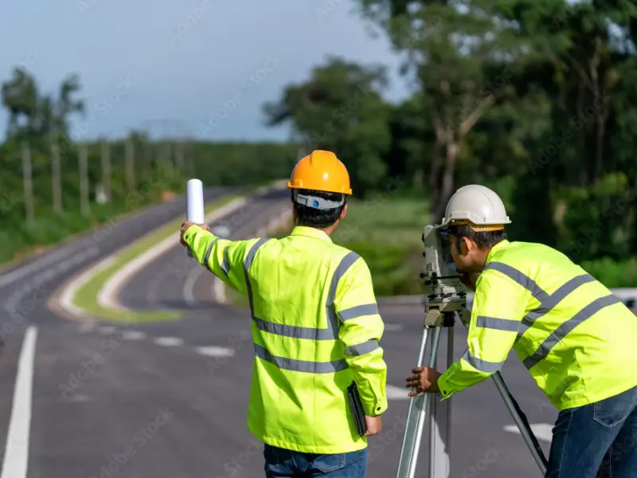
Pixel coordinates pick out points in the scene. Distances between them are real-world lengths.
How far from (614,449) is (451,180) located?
191 feet

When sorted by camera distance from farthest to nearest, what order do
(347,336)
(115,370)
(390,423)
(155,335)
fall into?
(155,335), (115,370), (390,423), (347,336)

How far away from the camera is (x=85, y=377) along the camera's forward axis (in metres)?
14.5

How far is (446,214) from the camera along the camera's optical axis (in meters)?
4.49

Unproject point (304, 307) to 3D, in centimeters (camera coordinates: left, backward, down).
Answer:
(6, -422, 27)

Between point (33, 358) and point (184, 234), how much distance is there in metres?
13.8

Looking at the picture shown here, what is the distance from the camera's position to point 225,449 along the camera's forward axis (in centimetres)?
891

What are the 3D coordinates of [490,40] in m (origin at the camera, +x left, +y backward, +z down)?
(-9.03, -55.94, -10.46)

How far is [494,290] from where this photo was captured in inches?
165

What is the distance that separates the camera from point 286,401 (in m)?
4.29

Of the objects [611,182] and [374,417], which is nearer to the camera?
[374,417]

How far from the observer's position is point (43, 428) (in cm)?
1025

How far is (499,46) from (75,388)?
44661 millimetres

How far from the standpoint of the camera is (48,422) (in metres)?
10.6

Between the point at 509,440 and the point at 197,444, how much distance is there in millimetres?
2667

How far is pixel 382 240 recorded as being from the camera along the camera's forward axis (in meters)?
60.7

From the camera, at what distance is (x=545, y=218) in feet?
152

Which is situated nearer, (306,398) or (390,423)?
(306,398)

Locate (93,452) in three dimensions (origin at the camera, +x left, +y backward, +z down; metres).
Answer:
(1.92, -9.07, 1.82)

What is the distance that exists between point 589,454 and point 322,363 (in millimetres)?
1138

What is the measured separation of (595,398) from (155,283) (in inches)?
2231

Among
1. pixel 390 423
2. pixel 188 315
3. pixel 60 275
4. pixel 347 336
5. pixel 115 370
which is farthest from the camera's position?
pixel 60 275

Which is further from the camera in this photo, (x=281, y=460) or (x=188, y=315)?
(x=188, y=315)
